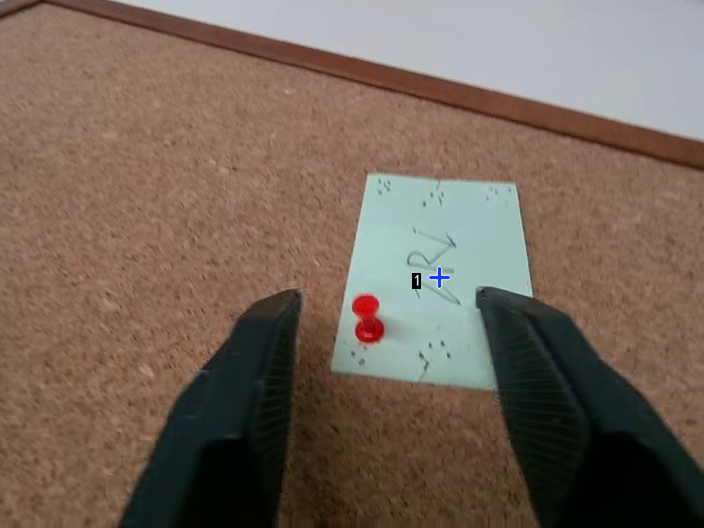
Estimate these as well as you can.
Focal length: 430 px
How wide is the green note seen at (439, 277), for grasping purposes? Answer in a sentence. Edge to edge, the green note seen at (439, 277) spans 5.1 centimeters.
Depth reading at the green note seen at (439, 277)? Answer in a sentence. Seen from the camera, the green note seen at (439, 277) lies at a depth of 12.2 centimeters.
